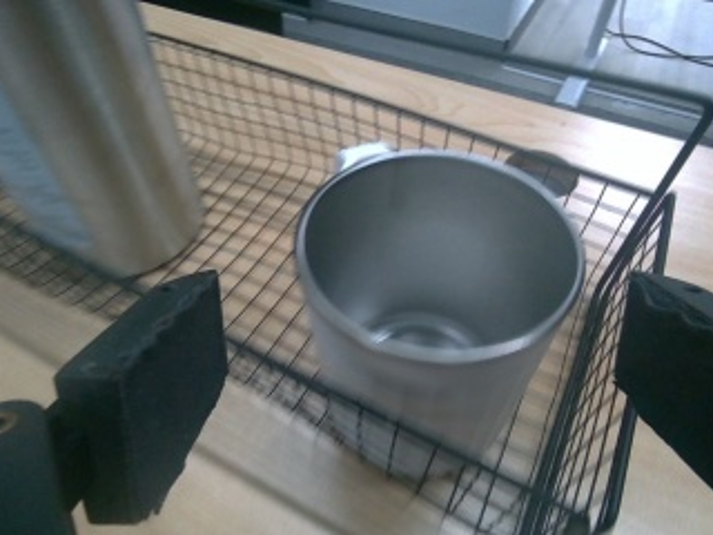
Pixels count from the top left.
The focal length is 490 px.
is the surface at (511,201) nearer to camera compared to the steel cup near (442,302) yep
What depth does the camera see the surface at (52,121) at? (Unit: metres) Digits only. 0.195
Depth estimate for the surface at (333,342), please. (Unit: metres) Digits only. 0.144
Measure the straight-line distance from the steel cup near (442,302) to the surface at (511,201). (Unit: metres) Digits only. 0.070
